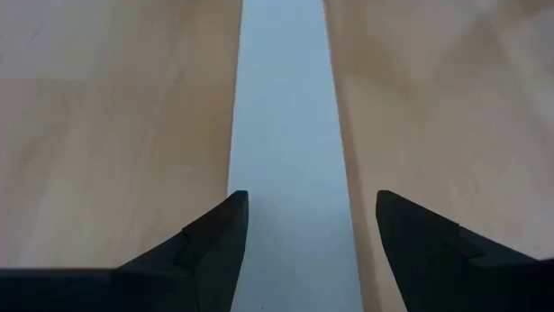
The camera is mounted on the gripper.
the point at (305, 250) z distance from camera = 11.2 cm
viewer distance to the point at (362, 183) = 12.8 cm
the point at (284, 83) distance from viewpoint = 14.8 cm
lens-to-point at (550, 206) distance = 13.8 cm
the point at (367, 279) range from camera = 11.0 cm
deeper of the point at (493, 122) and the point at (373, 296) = The point at (493, 122)
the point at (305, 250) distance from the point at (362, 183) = 3.9 cm
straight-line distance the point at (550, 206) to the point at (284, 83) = 14.4 cm
